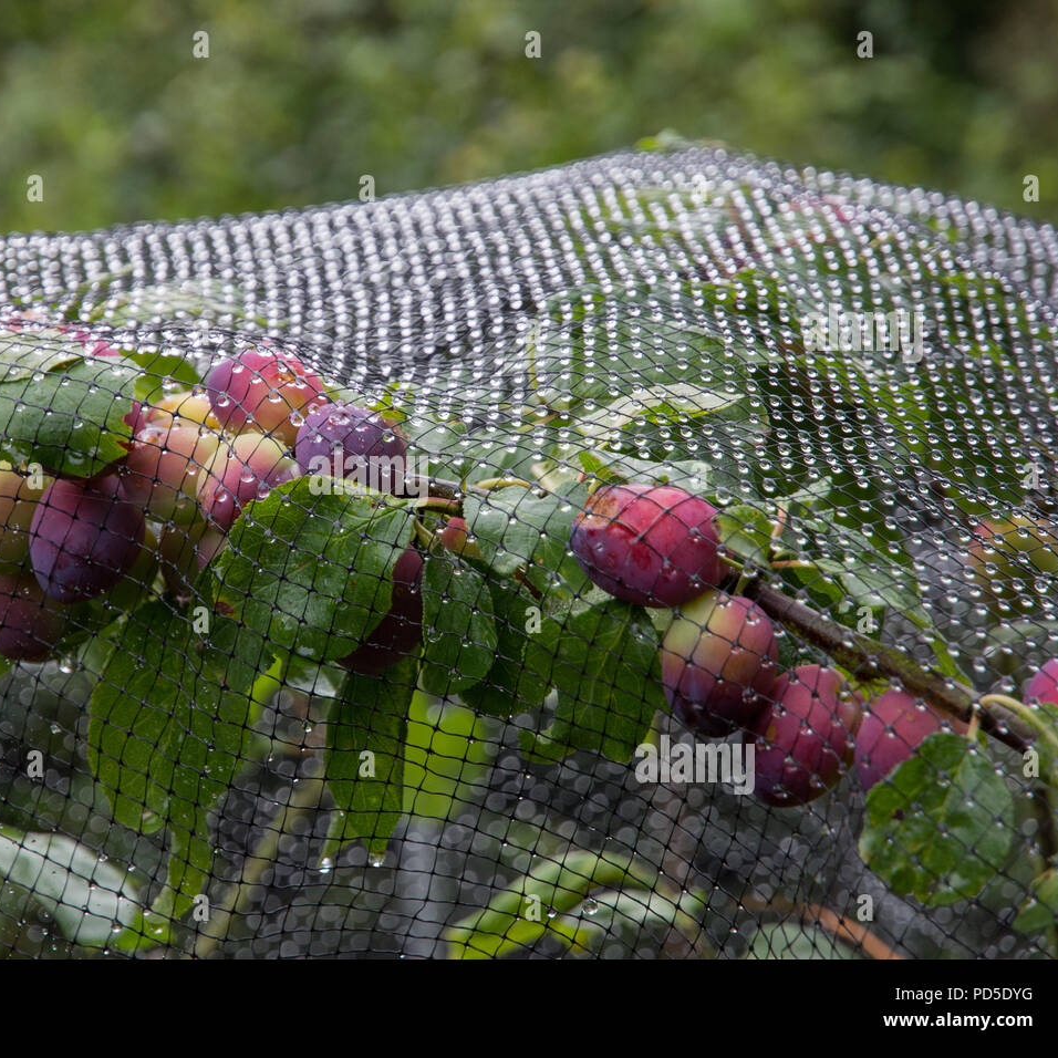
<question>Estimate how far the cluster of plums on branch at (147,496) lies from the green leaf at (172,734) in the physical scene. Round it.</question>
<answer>It's about 0.06 metres.</answer>
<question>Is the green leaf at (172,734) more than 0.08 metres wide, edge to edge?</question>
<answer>nope</answer>
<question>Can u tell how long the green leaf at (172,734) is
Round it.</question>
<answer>Roughly 0.08 metres at its longest.</answer>
